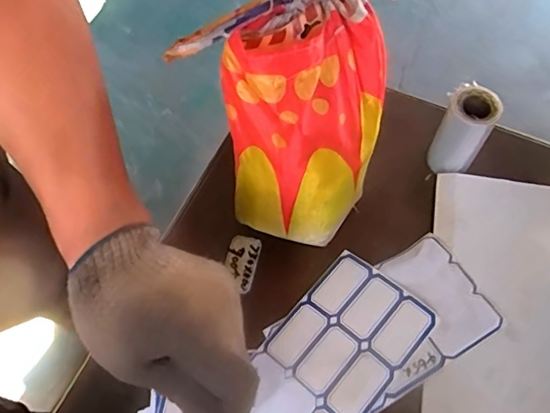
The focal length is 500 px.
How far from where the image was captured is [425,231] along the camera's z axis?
0.53m

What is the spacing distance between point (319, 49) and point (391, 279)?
254mm

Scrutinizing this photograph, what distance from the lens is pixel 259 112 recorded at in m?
0.38

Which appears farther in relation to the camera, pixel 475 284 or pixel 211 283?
pixel 475 284

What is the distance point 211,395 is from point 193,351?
0.099 ft

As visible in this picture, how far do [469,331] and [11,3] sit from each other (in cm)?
45.5

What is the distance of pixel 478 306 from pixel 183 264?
0.30 metres

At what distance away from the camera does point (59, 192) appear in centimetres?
32.5

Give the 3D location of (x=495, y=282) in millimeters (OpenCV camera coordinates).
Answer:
(216, 74, 489)

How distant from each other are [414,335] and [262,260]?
0.17 m

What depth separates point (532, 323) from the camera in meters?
0.47

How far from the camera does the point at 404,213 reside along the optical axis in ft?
1.77

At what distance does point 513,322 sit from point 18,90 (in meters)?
0.46

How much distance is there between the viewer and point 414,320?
0.48 meters

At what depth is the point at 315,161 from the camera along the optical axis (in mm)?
408

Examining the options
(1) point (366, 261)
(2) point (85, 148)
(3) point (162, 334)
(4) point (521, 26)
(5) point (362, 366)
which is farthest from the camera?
(4) point (521, 26)

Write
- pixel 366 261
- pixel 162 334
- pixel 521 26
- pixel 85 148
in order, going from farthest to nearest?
pixel 521 26 > pixel 366 261 > pixel 85 148 > pixel 162 334

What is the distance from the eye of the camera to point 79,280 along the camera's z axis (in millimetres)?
319

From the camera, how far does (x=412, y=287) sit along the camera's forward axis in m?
0.50

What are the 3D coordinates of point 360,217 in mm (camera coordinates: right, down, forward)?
(93, 11, 540)

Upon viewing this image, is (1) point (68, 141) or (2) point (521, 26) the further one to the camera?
(2) point (521, 26)

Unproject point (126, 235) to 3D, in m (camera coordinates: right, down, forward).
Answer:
(-0.099, 0.019, 0.332)
